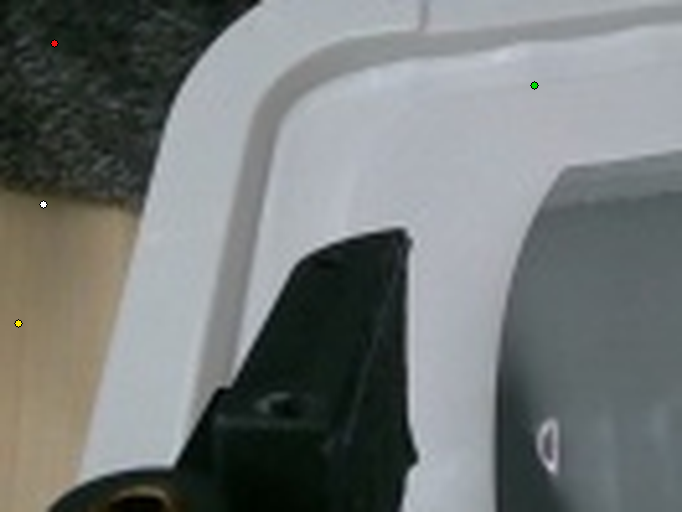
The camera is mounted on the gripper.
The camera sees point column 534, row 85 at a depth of 20 cm.
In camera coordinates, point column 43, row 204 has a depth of 40 cm.
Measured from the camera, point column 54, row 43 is 38 cm away.
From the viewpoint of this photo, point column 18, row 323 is 37 cm away.
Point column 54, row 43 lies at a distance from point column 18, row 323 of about 9 cm.
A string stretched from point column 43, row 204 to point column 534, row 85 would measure 24 cm.
